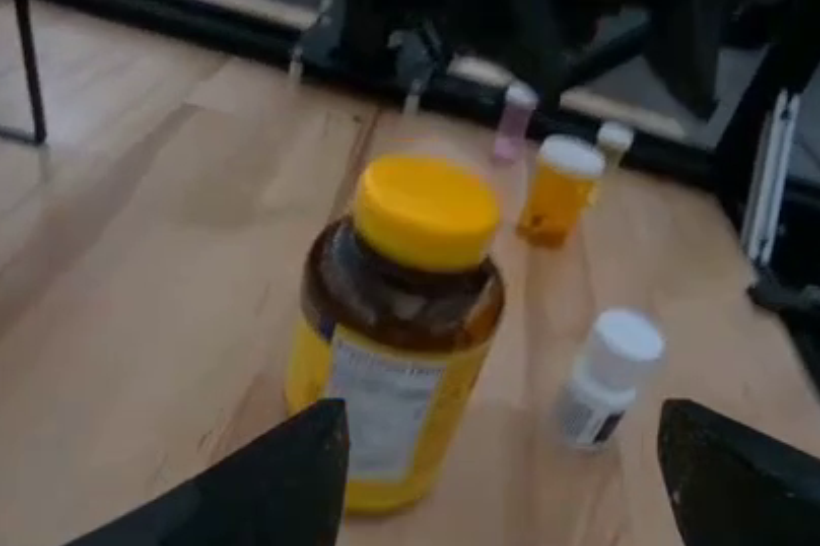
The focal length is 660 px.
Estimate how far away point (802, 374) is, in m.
0.455
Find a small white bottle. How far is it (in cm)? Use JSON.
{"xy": [620, 356], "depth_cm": 30.1}
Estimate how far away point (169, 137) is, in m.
0.467
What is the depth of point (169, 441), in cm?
27.8
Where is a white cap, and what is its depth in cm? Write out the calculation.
Position in the image: (565, 153)
Opposite edges: (545, 142), (603, 171)
Span in pixels = √((603 − 545)² + (171 − 142)²) = 65 px
Actual span ≈ 4.5 cm
Distance from the camera = focal length × actual span ÷ span in pixels = 660 × 4.5 ÷ 65 = 45.7 cm
